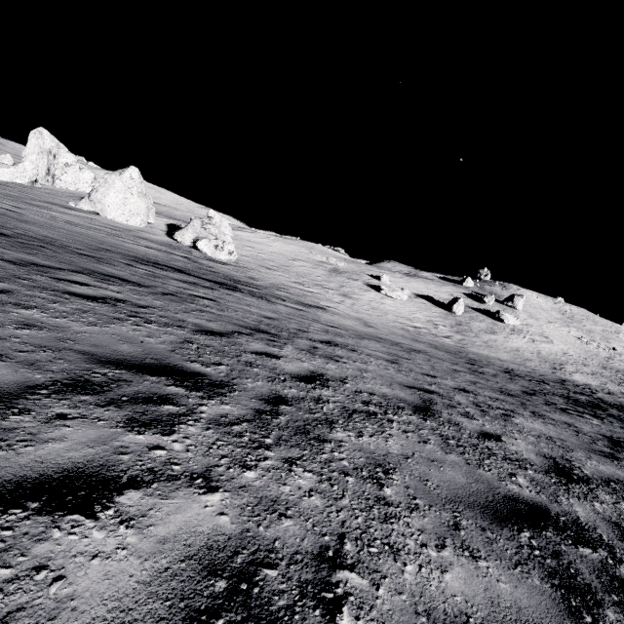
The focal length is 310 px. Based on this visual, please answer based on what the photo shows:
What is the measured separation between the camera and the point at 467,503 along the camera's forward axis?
9.63 feet

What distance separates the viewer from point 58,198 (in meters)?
28.3

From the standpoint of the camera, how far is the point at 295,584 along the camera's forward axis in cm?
158

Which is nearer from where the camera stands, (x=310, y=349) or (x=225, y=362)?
(x=225, y=362)

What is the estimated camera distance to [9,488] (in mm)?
1554

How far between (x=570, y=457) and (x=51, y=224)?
19863 millimetres

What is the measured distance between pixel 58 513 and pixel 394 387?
230 inches

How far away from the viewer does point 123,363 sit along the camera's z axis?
3.40 metres

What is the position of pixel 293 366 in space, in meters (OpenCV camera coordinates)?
(-0.32, 0.97, 5.61)

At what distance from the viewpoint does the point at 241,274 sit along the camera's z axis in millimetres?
21984

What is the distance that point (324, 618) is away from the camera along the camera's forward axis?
4.80 ft

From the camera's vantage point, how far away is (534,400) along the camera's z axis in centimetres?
1151

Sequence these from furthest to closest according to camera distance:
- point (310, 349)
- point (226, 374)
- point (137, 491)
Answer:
point (310, 349) > point (226, 374) > point (137, 491)

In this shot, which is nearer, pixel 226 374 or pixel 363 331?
pixel 226 374

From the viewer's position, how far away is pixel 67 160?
1639 inches

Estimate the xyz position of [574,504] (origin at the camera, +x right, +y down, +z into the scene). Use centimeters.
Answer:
(314, 230, 373)

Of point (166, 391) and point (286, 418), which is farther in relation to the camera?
point (286, 418)

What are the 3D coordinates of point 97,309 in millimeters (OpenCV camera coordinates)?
(-3424, -39, 4969)

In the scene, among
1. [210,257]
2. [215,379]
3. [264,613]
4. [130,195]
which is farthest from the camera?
[130,195]

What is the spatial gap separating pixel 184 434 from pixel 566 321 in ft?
235

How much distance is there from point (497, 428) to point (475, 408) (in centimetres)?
112

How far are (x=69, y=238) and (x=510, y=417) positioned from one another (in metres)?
16.0

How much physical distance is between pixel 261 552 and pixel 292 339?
20.4 feet
